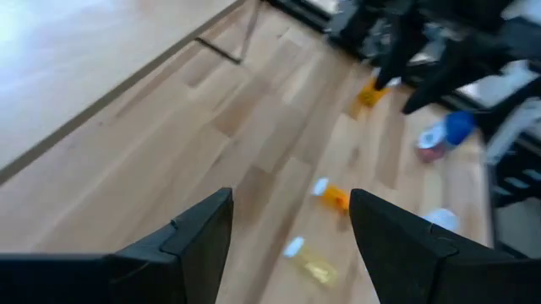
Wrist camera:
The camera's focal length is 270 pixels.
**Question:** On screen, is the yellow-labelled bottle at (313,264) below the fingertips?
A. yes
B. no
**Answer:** A

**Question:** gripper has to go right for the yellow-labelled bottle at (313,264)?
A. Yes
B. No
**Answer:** A

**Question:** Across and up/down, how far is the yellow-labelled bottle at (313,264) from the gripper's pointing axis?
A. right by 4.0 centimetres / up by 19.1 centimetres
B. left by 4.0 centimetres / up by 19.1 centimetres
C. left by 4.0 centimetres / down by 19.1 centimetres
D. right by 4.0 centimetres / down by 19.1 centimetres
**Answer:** D

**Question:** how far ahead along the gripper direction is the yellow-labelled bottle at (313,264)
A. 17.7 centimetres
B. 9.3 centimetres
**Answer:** A

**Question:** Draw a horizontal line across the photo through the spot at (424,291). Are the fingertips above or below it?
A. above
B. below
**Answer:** A

